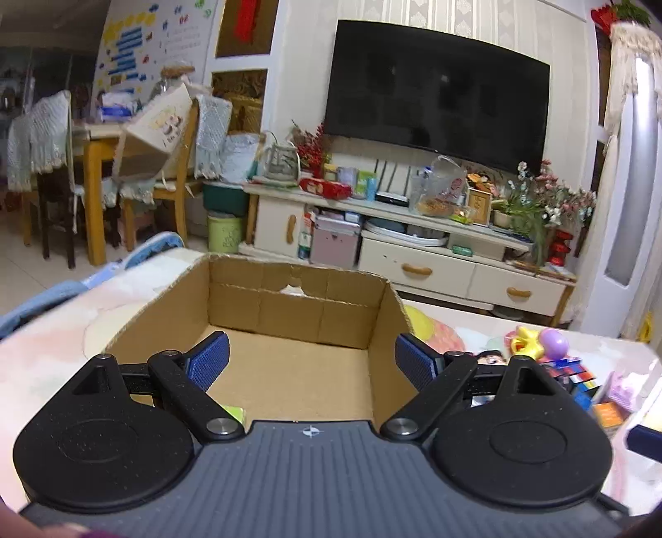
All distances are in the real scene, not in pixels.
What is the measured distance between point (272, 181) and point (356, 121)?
48.3 cm

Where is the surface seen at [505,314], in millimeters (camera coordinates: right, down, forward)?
(844, 230, 1199)

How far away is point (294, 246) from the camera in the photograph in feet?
4.404

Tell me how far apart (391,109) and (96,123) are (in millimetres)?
1356

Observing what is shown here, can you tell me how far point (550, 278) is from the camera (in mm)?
1076

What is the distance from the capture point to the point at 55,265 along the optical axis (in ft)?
3.745

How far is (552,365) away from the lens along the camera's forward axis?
25.9 cm

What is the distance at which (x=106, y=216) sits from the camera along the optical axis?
1.332m

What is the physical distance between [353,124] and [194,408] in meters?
1.450

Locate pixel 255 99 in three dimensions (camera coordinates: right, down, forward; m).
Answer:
(-0.323, -0.860, 1.447)

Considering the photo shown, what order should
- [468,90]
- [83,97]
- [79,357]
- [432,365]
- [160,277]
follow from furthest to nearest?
[83,97], [468,90], [160,277], [79,357], [432,365]

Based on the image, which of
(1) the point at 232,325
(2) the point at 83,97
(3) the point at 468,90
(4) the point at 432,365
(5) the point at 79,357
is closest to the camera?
(4) the point at 432,365

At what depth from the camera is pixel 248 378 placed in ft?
0.880

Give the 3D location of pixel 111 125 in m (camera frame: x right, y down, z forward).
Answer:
(-0.905, -0.608, 1.039)

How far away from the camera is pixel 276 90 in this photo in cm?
139.8

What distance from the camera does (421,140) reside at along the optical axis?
4.175 ft

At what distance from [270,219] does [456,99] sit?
1011mm

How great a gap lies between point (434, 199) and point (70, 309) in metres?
1.213

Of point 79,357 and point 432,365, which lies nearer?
point 432,365

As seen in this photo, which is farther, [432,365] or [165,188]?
[165,188]

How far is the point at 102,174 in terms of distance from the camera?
1.203m

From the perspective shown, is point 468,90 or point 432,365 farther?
point 468,90

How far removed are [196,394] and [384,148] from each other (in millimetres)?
1460
